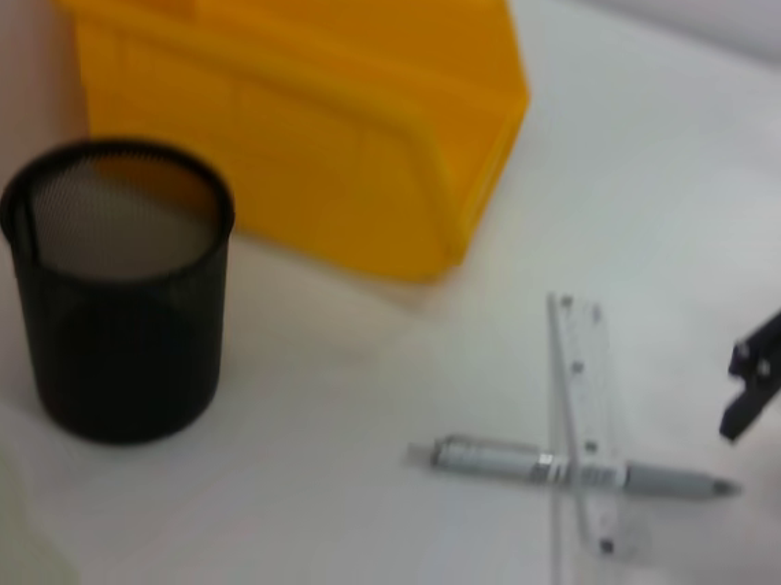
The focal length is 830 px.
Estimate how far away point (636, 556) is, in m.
0.352
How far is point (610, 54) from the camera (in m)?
0.664
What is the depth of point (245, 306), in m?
0.420
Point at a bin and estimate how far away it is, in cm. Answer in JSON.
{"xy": [302, 106], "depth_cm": 37.7}
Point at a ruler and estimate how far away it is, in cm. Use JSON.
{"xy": [583, 393], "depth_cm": 40.4}
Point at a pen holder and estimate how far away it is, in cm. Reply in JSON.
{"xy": [124, 291], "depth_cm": 28.5}
